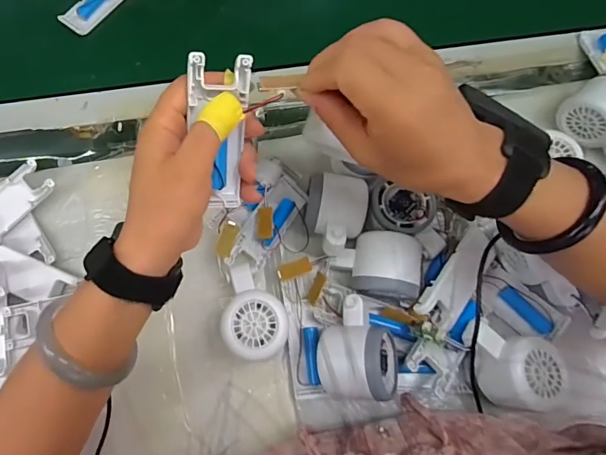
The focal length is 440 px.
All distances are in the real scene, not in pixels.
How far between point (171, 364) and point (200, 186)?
0.732 ft

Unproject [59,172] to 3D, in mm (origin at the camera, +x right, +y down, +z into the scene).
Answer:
(-255, -57, 424)

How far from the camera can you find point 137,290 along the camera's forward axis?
270mm

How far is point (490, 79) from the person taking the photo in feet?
1.650

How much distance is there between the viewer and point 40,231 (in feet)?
1.366

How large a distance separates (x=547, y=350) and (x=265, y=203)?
0.265 m

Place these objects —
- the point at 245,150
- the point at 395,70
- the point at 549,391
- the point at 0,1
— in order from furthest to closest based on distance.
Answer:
the point at 0,1 > the point at 549,391 > the point at 245,150 > the point at 395,70

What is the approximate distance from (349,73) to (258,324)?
22.3cm

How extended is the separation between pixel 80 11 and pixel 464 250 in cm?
50.5

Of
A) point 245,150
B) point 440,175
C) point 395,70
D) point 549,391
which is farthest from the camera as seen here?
point 549,391

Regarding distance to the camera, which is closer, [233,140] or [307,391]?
[233,140]

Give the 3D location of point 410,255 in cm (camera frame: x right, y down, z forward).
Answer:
(9.4, 2.4, 41.6)

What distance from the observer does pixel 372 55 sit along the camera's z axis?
234 millimetres

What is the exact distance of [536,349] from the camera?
0.390 meters

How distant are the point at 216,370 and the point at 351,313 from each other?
0.133m

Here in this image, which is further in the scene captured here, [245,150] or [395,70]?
[245,150]

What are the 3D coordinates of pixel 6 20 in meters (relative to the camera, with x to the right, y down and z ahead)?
(-0.383, -0.267, 0.502)

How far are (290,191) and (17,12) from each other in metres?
0.430

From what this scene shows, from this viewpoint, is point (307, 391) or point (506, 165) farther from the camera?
point (307, 391)

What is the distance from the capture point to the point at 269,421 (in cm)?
40.1

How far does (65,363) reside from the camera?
0.270 meters

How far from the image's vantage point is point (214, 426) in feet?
1.275

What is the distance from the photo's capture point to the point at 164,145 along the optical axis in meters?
0.250
